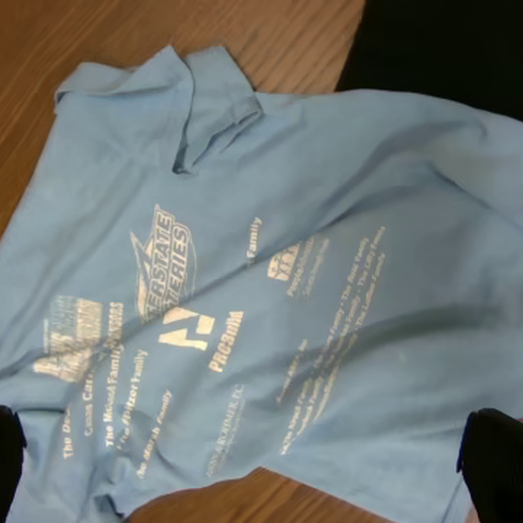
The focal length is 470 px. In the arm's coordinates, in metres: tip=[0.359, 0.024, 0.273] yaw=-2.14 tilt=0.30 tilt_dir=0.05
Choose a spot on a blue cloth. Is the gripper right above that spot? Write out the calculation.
Blue cloth: at (301, 273)
Spot straight below the gripper: (308, 239)
Error right in the image ~ -0.005 m
Error up in the image ~ -0.028 m
Image right, in the arm's axes = (cos(yaw), sin(yaw)) = (cos(-2.14), sin(-2.14)) = (-0.539, -0.842)
Image up, in the arm's axes = (-sin(yaw), cos(yaw)) = (0.842, -0.539)
Move = error right * image right + error up * image up = -0.005 * (-0.539, -0.842) + (-0.028) * (0.842, -0.539) = (-0.021, 0.019) m
Target = tip + move = (0.359, 0.024) + (-0.021, 0.019) = (0.338, 0.043) m
Length of the move = sqrt((-0.021)**2 + 0.019**2) = 0.028 m
Lined up (within 0.02 m)? 0.028 >= 0.02, so no
